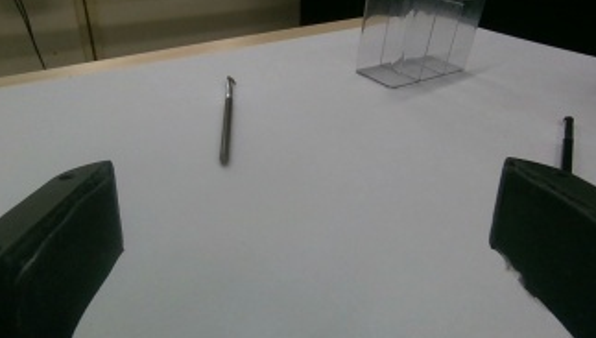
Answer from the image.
**what's the real distance pixel (218, 272) to pixel (45, 58)
(Unit: centimetres) Number only.**
142.3

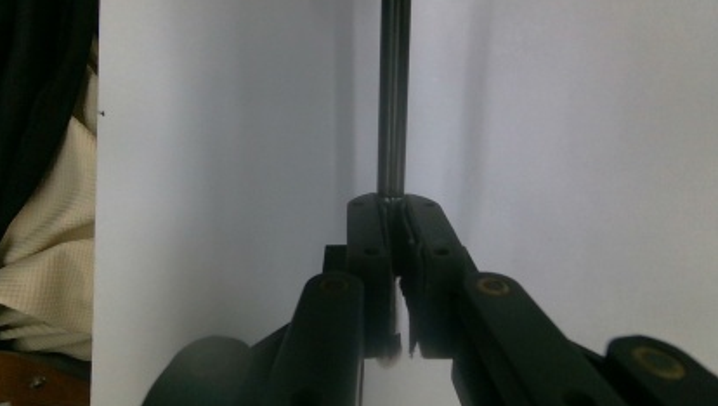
**what's the real distance pixel (155, 335) to pixel (502, 283)
(Unit: centimetres) Number only.**
15.7

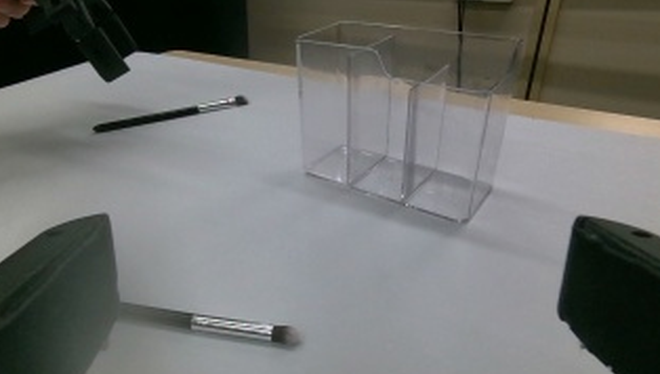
**what's the real distance pixel (539, 307) to pixel (431, 360)
(Unit: centimetres) Number only.**
6.6

